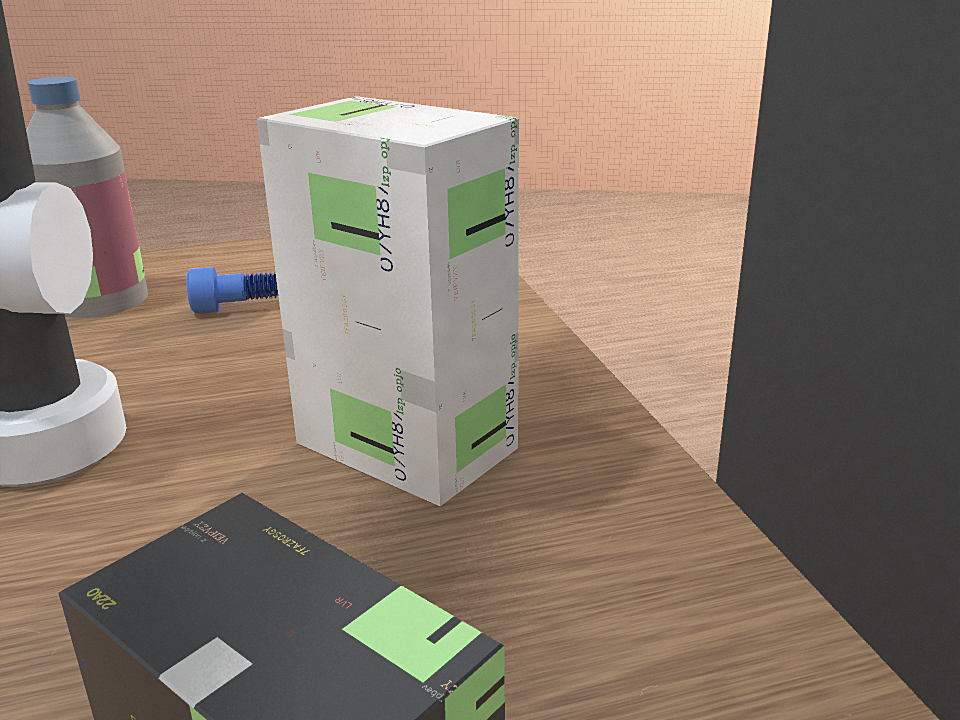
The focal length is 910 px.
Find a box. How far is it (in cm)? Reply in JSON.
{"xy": [398, 285], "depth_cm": 38.8}
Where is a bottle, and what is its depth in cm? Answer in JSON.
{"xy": [96, 185], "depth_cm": 60.5}
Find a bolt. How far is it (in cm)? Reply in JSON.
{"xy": [226, 288], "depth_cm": 63.0}
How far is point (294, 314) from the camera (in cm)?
44.0
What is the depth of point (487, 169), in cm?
38.7
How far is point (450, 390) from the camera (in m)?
0.408
